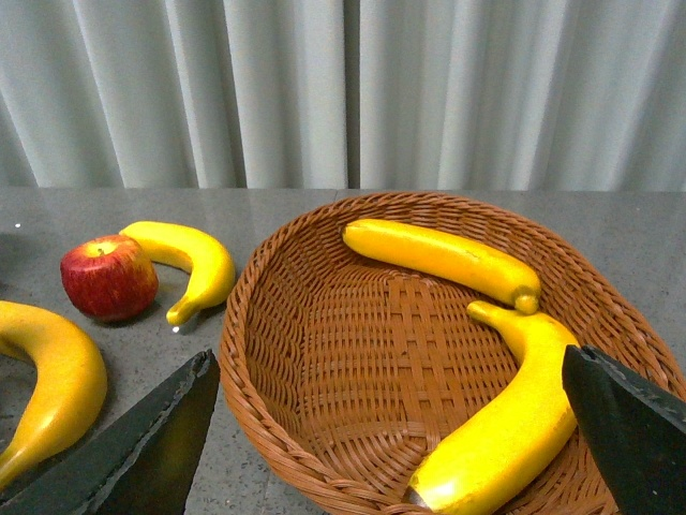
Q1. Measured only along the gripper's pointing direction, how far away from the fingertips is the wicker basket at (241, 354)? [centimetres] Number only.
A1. 10.9

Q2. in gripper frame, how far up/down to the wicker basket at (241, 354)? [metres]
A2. down 0.098

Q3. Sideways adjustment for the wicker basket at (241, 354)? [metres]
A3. left 0.066

